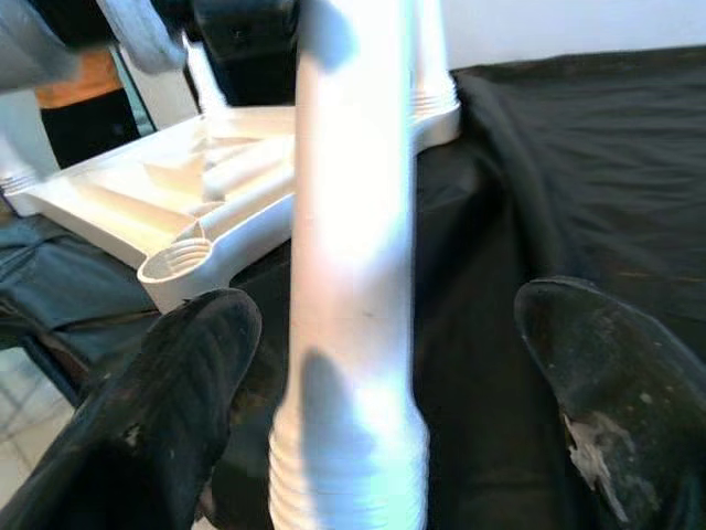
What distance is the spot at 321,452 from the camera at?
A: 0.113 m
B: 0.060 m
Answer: A: 0.113 m
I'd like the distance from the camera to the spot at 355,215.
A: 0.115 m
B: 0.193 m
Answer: A: 0.115 m
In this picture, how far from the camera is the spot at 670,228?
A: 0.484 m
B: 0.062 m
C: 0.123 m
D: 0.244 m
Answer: D: 0.244 m
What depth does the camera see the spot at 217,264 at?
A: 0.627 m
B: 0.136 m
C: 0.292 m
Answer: C: 0.292 m
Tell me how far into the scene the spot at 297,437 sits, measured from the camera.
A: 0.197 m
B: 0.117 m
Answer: B: 0.117 m
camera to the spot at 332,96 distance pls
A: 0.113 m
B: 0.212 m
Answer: A: 0.113 m
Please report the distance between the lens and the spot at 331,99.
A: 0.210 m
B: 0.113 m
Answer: B: 0.113 m
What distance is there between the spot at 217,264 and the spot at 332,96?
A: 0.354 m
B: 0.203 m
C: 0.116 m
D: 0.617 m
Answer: B: 0.203 m
